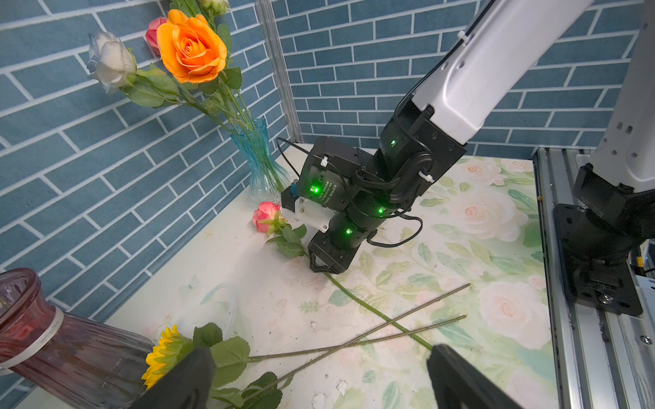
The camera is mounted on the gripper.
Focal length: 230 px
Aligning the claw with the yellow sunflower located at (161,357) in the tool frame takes 21.8 cm to the left and 21.2 cm down.
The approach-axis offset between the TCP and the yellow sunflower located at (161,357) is 13.9 cm.
